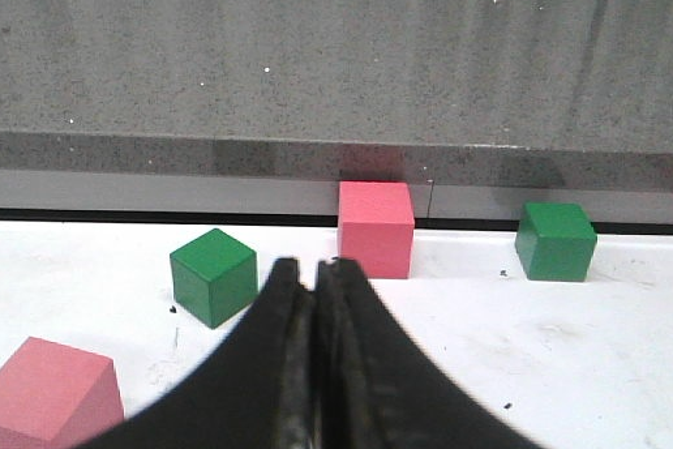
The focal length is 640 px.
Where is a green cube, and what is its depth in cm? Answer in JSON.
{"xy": [213, 269], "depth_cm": 47.1}
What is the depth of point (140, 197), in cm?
59.1
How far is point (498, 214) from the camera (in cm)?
59.7
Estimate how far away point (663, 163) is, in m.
0.56
